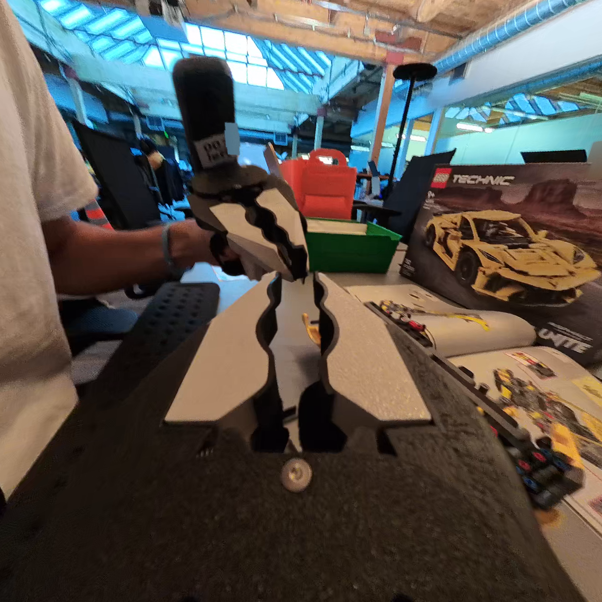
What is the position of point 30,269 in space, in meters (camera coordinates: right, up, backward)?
(-0.226, 0.027, -0.211)

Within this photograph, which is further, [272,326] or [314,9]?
[314,9]

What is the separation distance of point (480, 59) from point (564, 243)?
6.002 meters

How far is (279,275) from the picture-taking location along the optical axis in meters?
0.135

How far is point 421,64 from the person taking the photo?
2.308 m

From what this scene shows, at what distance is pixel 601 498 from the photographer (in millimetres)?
201

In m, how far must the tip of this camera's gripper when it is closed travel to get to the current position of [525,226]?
0.468

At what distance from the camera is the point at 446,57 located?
3883 mm

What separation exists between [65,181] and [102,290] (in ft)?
0.454

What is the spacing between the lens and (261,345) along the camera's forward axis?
0.282 ft

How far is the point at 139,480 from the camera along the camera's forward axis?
0.052m

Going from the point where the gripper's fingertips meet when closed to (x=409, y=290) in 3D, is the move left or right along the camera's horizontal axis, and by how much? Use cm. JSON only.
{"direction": "right", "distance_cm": 24.7}

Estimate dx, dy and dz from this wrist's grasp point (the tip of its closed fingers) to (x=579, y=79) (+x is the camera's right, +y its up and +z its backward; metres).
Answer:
(3.696, 2.923, -3.198)

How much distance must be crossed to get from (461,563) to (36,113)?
400 millimetres

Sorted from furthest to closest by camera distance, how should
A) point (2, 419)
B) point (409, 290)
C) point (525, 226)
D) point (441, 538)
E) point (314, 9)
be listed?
point (314, 9) → point (409, 290) → point (525, 226) → point (2, 419) → point (441, 538)

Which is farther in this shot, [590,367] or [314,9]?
[314,9]

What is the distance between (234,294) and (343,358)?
419 mm

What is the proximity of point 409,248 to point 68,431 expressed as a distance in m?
0.674

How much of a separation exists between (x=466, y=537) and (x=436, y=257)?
1.996 ft

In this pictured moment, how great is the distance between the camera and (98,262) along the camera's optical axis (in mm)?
325

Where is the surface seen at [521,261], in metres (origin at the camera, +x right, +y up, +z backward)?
(0.369, 0.067, -0.422)

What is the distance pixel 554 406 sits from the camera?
0.899 ft

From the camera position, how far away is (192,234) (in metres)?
0.305

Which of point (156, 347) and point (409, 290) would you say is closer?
point (156, 347)

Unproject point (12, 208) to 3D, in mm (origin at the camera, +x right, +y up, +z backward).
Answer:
(-224, 72, -195)

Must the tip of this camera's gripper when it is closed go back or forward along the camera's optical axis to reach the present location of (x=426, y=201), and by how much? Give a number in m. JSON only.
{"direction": "forward", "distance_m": 0.435}

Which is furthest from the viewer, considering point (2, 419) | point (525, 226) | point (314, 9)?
point (314, 9)
